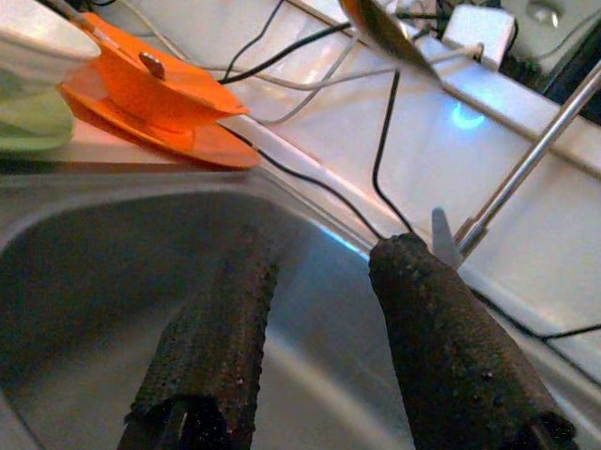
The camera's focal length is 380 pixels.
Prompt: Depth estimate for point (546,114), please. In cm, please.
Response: 41.6

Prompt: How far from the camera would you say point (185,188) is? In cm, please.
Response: 33.0

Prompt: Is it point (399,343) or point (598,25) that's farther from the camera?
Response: point (598,25)

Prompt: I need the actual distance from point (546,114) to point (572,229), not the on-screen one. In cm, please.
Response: 14.0

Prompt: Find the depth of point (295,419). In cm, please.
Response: 40.8

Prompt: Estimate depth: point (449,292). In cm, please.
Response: 7.3

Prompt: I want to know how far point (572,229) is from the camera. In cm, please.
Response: 44.3

